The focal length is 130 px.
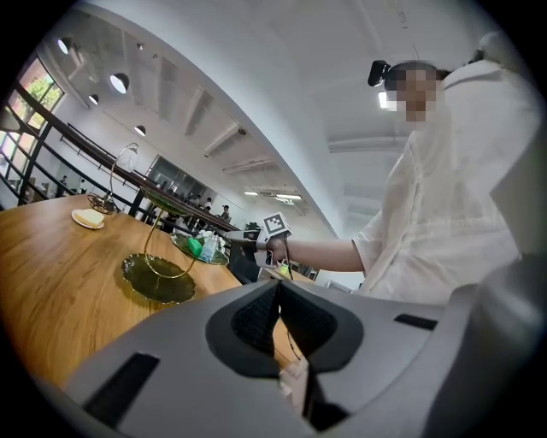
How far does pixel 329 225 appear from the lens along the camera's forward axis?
3.339 metres

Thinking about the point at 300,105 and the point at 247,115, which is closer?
the point at 247,115

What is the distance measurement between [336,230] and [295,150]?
8.927ft

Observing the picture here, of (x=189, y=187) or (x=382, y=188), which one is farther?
(x=189, y=187)

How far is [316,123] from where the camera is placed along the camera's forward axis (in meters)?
2.135

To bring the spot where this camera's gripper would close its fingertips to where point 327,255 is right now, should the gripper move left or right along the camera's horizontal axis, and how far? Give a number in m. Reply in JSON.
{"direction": "right", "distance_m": 0.135}

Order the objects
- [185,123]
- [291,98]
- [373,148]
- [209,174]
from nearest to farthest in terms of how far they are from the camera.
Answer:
1. [291,98]
2. [373,148]
3. [185,123]
4. [209,174]

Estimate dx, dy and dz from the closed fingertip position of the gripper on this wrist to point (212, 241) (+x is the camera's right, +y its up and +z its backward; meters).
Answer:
(-0.199, -0.018, -0.253)

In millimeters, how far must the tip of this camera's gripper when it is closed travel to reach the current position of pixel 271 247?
261

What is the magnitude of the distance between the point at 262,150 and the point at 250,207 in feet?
9.938

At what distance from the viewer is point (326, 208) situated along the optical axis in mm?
2976

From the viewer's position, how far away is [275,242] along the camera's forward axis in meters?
0.372

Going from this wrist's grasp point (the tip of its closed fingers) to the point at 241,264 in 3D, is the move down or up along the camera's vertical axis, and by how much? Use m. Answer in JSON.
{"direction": "down", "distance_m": 0.397}

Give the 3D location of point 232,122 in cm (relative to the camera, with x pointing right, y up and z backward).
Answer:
(-124.5, 273.1, -310.3)

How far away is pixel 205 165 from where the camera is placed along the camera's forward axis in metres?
5.095

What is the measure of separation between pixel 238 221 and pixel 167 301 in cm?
590.2

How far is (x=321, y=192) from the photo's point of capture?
269.1 cm

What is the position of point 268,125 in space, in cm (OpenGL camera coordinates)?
(-8.8, 121.8, -148.0)

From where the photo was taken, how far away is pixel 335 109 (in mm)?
1794

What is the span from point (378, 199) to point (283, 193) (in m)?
3.268

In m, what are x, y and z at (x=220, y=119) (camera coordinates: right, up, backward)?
(-1.633, 2.911, -3.085)

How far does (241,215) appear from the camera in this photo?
606.5 centimetres

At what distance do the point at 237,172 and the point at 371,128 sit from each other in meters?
5.209

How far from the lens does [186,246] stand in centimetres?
36.6

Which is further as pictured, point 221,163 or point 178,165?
point 221,163

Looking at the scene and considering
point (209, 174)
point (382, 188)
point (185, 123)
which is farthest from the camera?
point (209, 174)

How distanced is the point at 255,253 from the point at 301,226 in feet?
16.728
